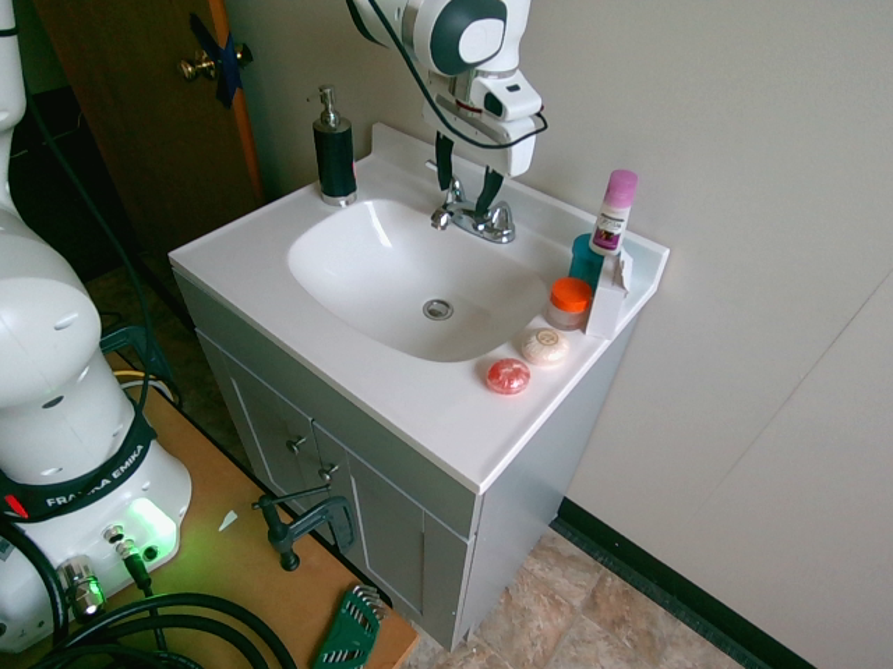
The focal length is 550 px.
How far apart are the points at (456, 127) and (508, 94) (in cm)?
11.5
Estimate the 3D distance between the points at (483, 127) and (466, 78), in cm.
7.0
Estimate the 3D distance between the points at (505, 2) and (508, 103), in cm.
10.8
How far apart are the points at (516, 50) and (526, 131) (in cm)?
9.5
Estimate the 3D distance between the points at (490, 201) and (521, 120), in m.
0.144
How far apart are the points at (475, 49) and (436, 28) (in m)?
0.052
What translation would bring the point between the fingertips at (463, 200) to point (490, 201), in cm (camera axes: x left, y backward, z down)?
-3.8, 4.2, 1.2
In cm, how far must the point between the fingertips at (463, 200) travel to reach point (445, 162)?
6.3
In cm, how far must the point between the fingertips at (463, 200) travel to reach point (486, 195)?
6.8
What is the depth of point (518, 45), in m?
0.673
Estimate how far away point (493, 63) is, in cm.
66.6
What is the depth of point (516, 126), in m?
0.687
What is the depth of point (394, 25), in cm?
60.4
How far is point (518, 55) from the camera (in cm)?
68.2
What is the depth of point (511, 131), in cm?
68.8
